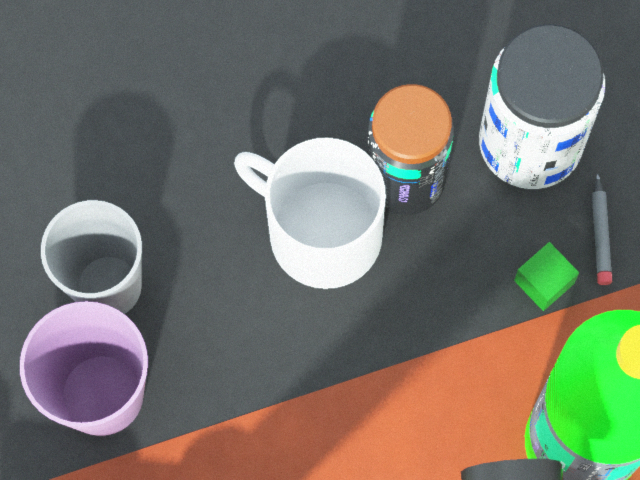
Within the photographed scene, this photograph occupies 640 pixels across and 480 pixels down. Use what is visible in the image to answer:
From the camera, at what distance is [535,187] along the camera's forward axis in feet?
4.95

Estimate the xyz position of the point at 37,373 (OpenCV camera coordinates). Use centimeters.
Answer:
(-20.6, 9.7, 140.5)

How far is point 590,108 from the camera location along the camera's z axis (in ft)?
4.53

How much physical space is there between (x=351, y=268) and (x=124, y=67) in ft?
0.85

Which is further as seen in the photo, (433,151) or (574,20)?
(574,20)

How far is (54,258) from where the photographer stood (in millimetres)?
1424

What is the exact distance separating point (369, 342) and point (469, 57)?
9.78 inches

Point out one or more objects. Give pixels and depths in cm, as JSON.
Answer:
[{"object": "cube", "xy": [546, 276], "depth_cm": 146.5}]

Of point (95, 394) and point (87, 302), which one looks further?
point (95, 394)

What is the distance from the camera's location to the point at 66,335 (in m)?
1.42

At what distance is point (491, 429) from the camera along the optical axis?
4.808ft

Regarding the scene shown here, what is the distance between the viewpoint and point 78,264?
1484 mm

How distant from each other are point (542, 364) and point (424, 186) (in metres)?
0.17

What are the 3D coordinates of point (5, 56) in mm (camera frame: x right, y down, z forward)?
(-253, -148, 1555)

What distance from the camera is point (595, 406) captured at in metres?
1.21

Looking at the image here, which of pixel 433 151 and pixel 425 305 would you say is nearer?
pixel 433 151

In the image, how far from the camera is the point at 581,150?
58.04 inches

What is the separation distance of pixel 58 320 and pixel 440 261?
30.6 centimetres
